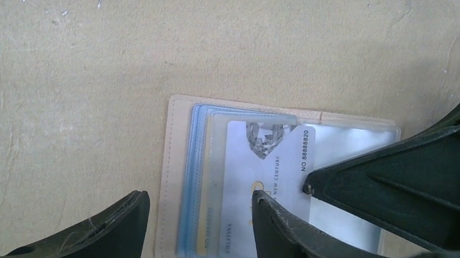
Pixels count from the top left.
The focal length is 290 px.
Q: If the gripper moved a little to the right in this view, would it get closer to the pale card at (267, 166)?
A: yes
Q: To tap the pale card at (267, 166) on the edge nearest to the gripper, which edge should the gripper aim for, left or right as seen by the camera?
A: left
